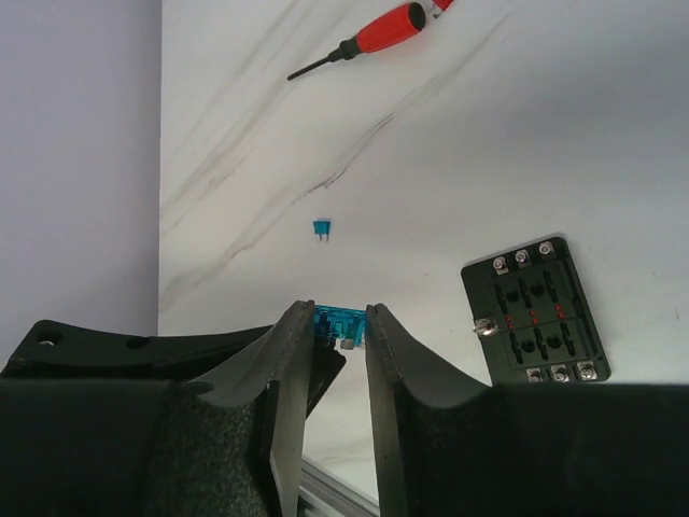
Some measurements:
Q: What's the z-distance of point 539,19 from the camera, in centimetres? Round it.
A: Roughly 25cm.
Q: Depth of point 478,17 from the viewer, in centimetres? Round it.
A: Estimated at 28cm.
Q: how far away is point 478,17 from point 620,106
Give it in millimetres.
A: Estimated: 114mm.
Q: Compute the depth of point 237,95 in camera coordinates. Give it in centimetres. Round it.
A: 49cm or so.
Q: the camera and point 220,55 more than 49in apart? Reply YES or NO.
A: NO
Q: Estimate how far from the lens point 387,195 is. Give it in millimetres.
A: It's roughly 341mm from the lens.
